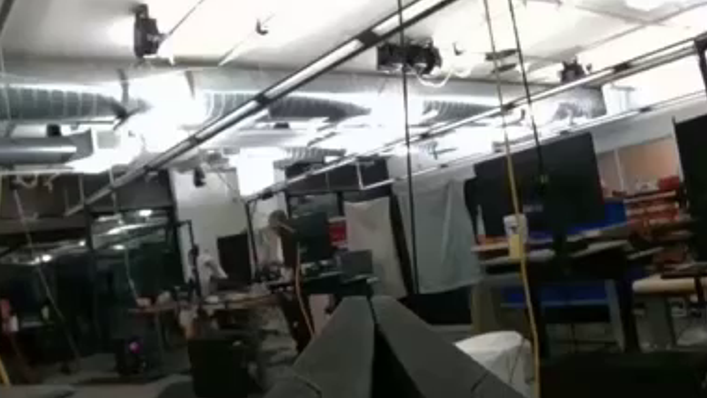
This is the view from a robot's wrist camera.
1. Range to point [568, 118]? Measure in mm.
The camera is 5706 mm from point [568, 118].
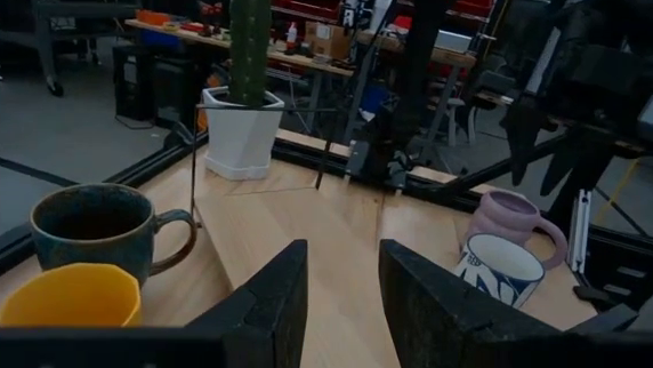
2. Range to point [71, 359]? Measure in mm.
The camera is 33 mm from point [71, 359].
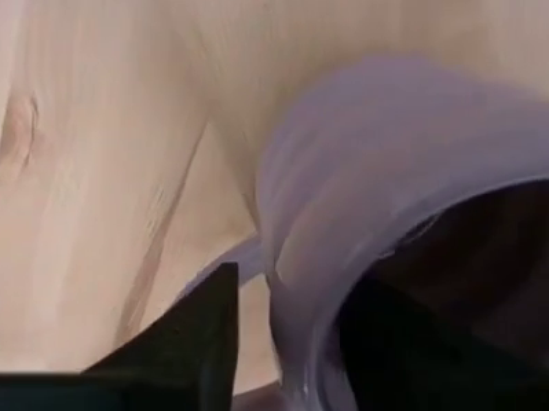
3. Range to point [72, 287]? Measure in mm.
The camera is 244 mm from point [72, 287].
